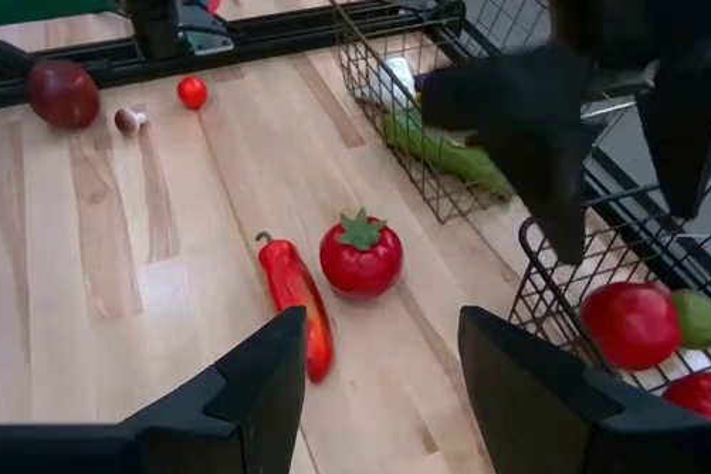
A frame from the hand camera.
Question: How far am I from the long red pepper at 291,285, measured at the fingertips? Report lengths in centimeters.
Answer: 26.6

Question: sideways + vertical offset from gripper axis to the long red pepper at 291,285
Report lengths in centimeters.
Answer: 5.7 left, 9.9 down

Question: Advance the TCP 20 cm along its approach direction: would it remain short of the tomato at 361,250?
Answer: Yes

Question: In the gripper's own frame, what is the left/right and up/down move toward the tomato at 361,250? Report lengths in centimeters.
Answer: 0.2 left, 7.0 down

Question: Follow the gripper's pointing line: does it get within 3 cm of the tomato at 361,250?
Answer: No

